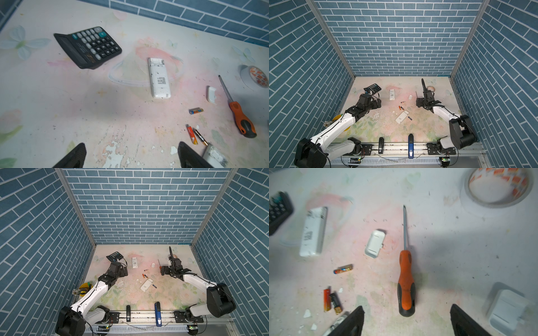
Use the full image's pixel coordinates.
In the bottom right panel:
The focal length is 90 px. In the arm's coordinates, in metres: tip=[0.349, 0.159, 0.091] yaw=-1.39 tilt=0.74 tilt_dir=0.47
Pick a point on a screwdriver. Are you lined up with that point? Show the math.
Screwdriver: at (405, 278)
Going straight down, the gripper lands at: (413, 300)
Offset right in the picture ~ -0.011 m
Offset up in the picture ~ 0.029 m
Picture right, in the arm's axes = (cos(yaw), sin(yaw)) = (cos(-1.39), sin(-1.39)) = (0.180, -0.984)
Picture up, in the arm's axes = (-sin(yaw), cos(yaw)) = (0.984, 0.180)
Move = offset right * picture right + offset up * picture up = -0.011 * (0.180, -0.984) + 0.029 * (0.984, 0.180) = (0.027, 0.016) m
Target = tip + move = (0.349, 0.159) + (0.027, 0.016) = (0.376, 0.175) m
Distance to move = sqrt(0.027**2 + 0.016**2) = 0.031 m
Lined up (within 0.02 m)? 0.031 >= 0.02, so no
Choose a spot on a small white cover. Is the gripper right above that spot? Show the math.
Small white cover: at (375, 243)
Going straight down, the gripper lands at: (413, 300)
Offset right in the picture ~ -0.087 m
Offset up in the picture ~ 0.101 m
Picture right, in the arm's axes = (cos(yaw), sin(yaw)) = (cos(-1.39), sin(-1.39)) = (0.180, -0.984)
Picture up, in the arm's axes = (-sin(yaw), cos(yaw)) = (0.984, 0.180)
Move = offset right * picture right + offset up * picture up = -0.087 * (0.180, -0.984) + 0.101 * (0.984, 0.180) = (0.084, 0.104) m
Target = tip + move = (0.349, 0.159) + (0.084, 0.104) = (0.433, 0.263) m
Distance to move = sqrt(0.084**2 + 0.104**2) = 0.134 m
Lined up (within 0.02 m)? 0.134 >= 0.02, so no
